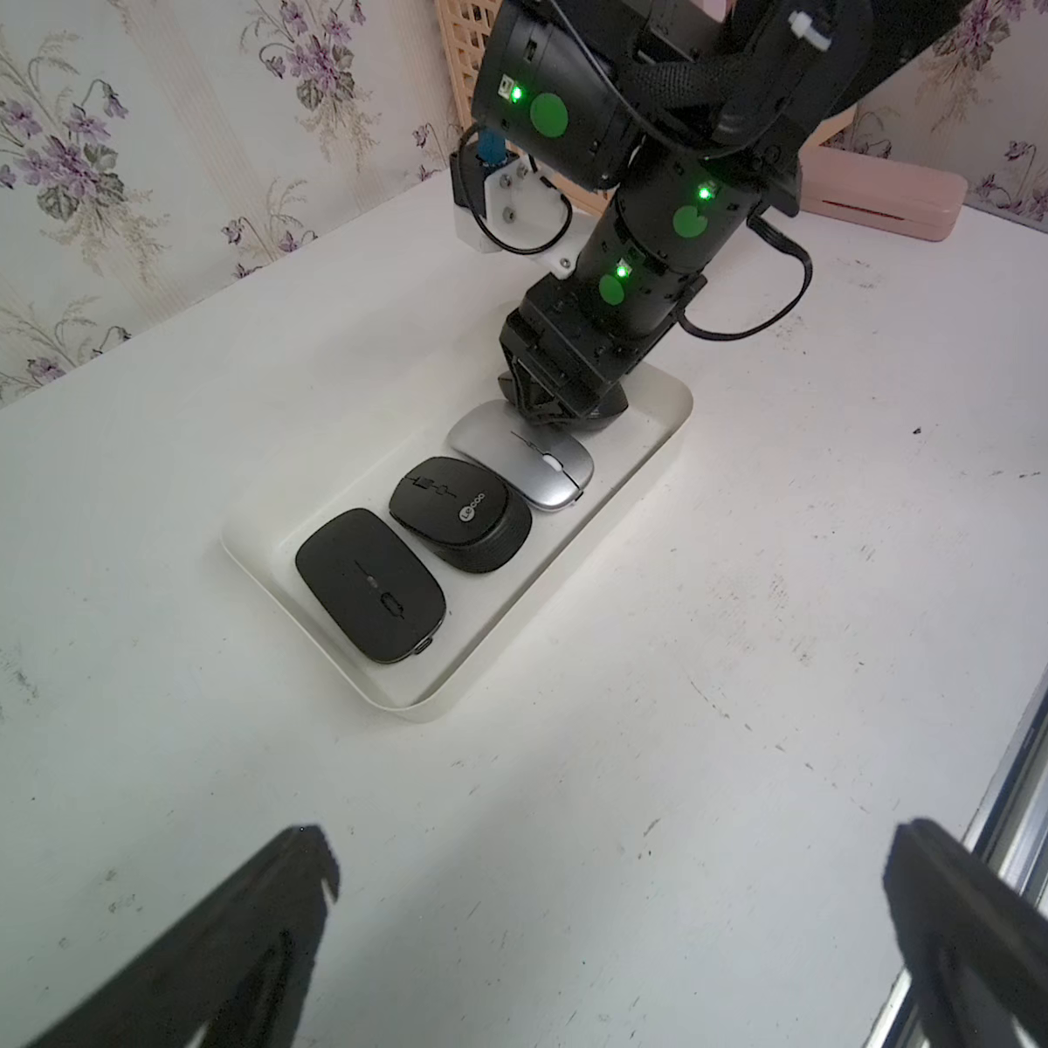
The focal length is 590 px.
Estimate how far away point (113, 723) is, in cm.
33.3
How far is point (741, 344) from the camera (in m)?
0.482
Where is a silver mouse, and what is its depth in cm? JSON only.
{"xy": [536, 456], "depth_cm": 41.5}
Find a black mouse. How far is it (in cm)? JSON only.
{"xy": [455, 504], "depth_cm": 37.1}
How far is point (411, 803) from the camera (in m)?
0.303
